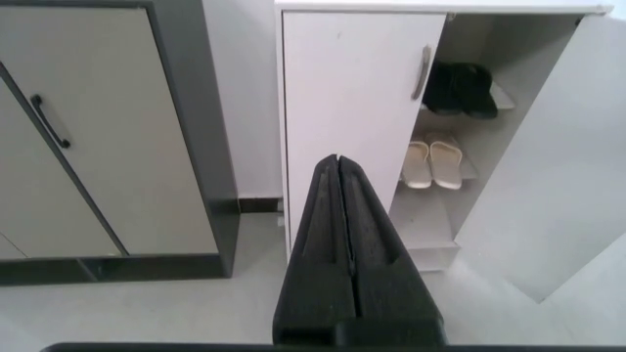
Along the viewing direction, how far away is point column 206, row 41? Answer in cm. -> 65.0 cm.
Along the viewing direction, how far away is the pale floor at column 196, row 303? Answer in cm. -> 82.7 cm.
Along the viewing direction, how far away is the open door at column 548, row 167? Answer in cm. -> 56.6 cm.
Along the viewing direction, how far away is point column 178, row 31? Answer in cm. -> 48.7 cm.
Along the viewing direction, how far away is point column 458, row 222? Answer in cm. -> 79.7 cm.
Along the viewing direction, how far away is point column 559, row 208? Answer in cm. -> 58.2 cm.
